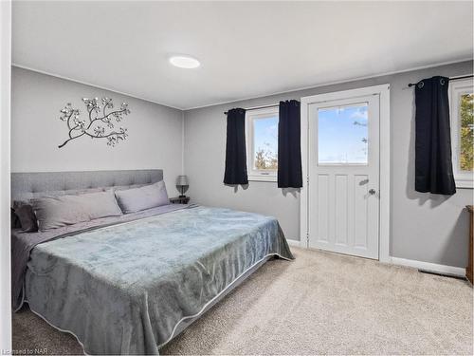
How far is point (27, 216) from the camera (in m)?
2.44
